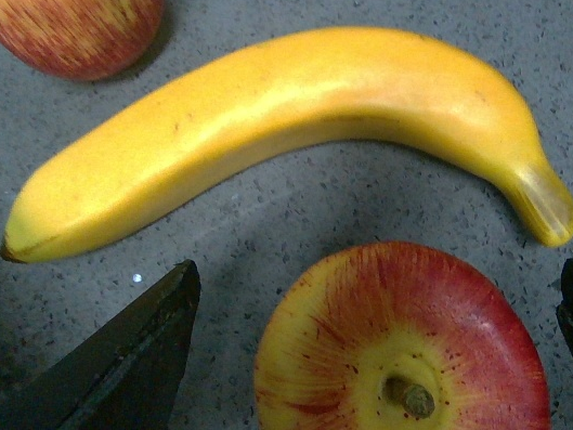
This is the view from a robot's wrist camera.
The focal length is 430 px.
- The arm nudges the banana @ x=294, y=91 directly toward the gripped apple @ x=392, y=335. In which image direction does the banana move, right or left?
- right
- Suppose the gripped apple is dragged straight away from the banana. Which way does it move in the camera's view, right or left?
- right
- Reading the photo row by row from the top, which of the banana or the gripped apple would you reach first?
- the banana
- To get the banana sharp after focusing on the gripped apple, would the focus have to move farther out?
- yes
